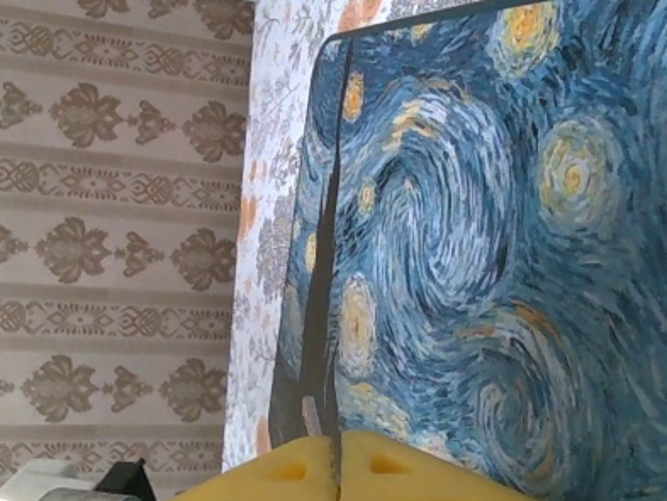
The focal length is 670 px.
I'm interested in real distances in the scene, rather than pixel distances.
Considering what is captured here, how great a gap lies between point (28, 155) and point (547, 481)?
685 millimetres

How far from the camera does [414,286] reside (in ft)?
0.40

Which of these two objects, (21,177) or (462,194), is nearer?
(462,194)

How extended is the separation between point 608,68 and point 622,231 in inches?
0.82

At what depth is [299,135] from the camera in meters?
0.48

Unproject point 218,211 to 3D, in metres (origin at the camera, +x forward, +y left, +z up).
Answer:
(0.733, 0.128, 0.044)

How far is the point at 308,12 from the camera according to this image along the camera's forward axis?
475 mm

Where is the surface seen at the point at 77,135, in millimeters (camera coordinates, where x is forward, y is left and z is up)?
(684, 269, 121)

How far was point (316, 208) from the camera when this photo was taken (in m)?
0.17

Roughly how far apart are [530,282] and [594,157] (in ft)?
0.07

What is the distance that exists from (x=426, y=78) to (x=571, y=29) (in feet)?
0.12

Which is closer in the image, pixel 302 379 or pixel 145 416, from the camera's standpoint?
pixel 302 379

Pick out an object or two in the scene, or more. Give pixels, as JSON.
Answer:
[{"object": "key", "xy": [311, 415]}]

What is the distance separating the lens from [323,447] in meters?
0.09

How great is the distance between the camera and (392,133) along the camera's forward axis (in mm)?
136

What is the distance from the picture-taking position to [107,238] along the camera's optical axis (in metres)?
0.69

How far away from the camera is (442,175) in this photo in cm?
11.8

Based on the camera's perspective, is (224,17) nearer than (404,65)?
No
